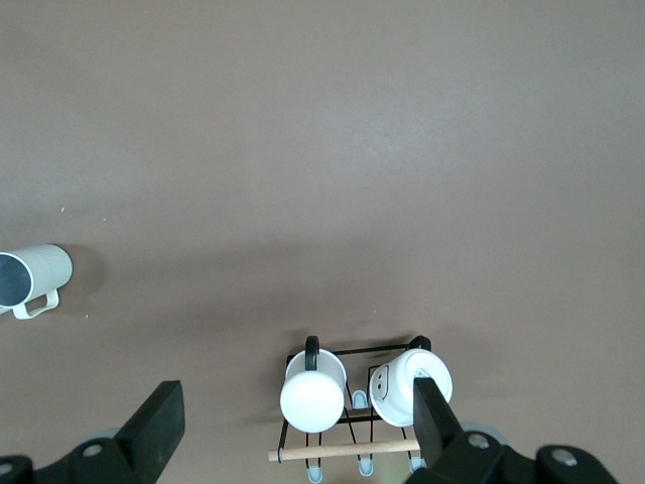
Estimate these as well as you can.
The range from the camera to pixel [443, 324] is 0.663 m.
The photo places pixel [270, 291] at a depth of 0.662 m.
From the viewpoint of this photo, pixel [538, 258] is 0.640 m away.
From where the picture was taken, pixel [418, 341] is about 0.610 m away.
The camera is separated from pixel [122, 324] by 0.678 m.
